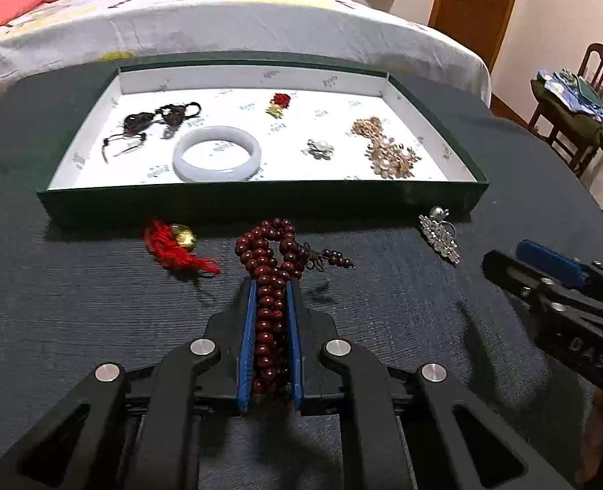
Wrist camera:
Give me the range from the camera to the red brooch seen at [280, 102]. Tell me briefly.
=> Approximately 28.2 centimetres.
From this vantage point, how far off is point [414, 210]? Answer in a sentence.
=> Its depth is about 21.7 centimetres.
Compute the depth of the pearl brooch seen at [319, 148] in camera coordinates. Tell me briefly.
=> Depth: 24.6 centimetres.
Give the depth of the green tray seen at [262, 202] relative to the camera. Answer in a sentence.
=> I'd estimate 17.8 centimetres.
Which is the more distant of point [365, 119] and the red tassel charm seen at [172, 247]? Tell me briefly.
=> Probably point [365, 119].
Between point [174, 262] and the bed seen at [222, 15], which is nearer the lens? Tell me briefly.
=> Point [174, 262], by the look of it.
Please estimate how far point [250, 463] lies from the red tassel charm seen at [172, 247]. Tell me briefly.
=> Roughly 11.9 centimetres in a straight line.
